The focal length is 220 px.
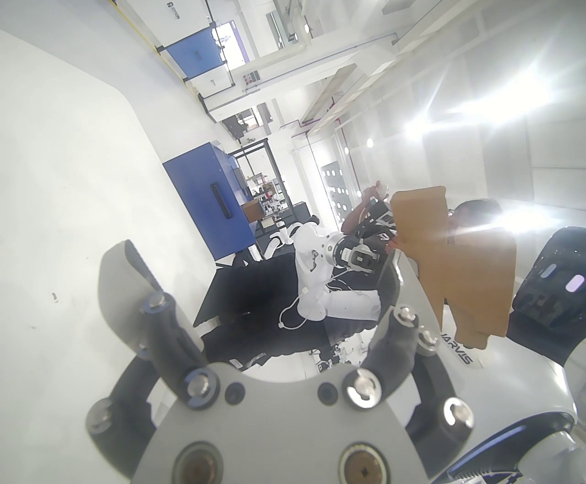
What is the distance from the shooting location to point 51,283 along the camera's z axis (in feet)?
0.78

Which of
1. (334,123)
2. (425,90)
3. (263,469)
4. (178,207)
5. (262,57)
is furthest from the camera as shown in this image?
(334,123)

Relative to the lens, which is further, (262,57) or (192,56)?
(262,57)

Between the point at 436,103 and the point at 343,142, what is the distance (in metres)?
3.76

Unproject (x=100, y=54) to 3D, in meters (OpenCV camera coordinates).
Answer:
(-1.693, -1.714, 1.810)

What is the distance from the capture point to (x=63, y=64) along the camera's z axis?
37.6cm

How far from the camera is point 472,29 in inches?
111.79

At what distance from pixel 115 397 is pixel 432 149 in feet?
19.06

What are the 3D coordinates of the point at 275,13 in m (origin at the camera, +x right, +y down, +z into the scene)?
(-0.224, -5.474, 4.899)

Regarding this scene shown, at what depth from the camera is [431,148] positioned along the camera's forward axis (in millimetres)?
4506

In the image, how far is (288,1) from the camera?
4.62 metres

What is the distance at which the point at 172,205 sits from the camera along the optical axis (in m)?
0.63

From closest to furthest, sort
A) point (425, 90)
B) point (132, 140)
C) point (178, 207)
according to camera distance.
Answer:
point (132, 140) < point (178, 207) < point (425, 90)

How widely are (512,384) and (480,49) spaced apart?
4760 millimetres

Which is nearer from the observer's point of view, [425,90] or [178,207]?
[178,207]

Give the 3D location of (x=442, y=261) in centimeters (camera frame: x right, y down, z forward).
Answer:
(23.6, 2.9, 32.1)

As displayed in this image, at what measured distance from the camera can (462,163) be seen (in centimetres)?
398.1

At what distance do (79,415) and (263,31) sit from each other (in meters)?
7.33

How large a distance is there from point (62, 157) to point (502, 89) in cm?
481.6

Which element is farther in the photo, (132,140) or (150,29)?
(150,29)

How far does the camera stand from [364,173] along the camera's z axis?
7.15 metres

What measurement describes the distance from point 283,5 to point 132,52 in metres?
4.21

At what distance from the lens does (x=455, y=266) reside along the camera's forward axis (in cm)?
30.7
